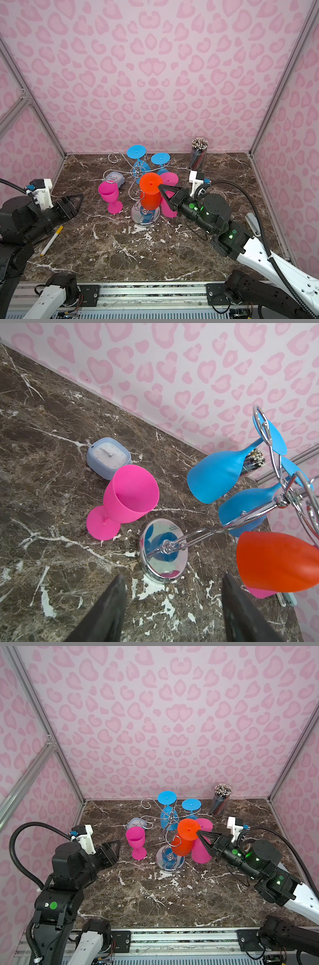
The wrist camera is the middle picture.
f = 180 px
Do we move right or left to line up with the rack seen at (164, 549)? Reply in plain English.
In the photo, the rack seen at (164, 549) is found to the left of the gripper.
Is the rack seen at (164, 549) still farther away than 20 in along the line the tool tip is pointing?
no
